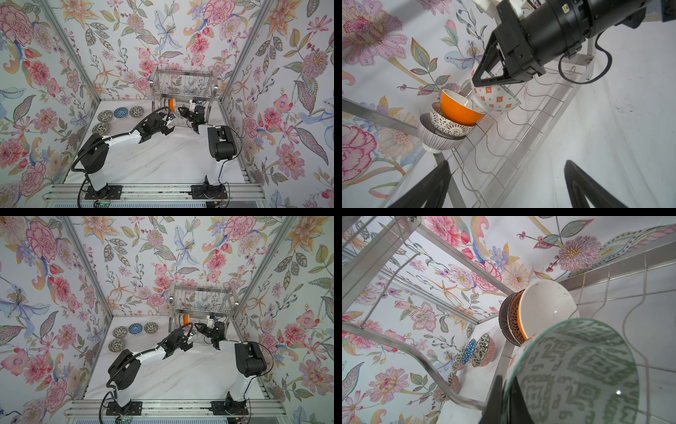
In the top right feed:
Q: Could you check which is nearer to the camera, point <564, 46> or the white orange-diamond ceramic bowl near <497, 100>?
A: point <564, 46>
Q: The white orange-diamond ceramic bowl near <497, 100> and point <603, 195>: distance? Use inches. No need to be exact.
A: 6 in
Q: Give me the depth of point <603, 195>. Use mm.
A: 61 mm
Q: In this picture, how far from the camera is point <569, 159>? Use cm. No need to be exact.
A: 22 cm
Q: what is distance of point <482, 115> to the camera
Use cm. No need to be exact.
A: 29 cm
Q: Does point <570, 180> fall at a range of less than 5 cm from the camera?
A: no
